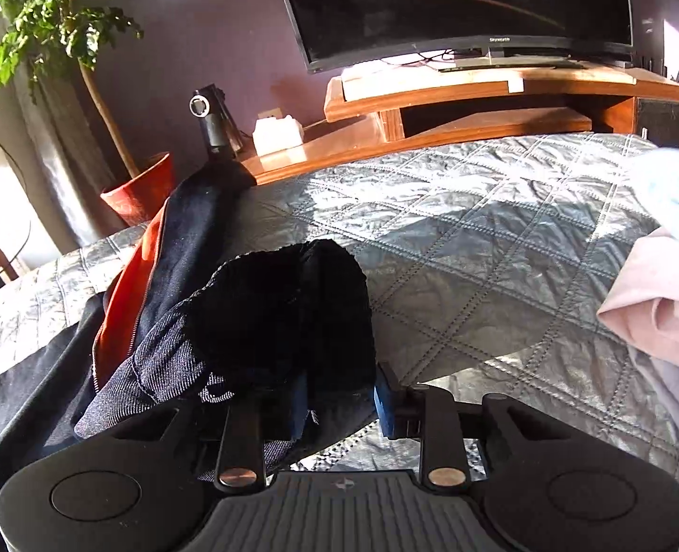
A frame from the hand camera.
Is the distance from the camera to the surface at <597, 336> greater than the distance to the surface at <365, 66>? Answer yes or no. No
What's the distance from my viewpoint to the surface at <555, 317>? (in centimeters) 16.9 centimeters
Which is closest to the camera between the surface at <137, 139> and the surface at <471, 398>? The surface at <471, 398>
Tell me whether the surface at <579, 101> is closer to the camera than the surface at <495, 316>. Answer yes or no. No
Judging from the image, how far is the surface at <137, 139> from the surface at <471, 398>? (in centimeters) 143.1 centimeters
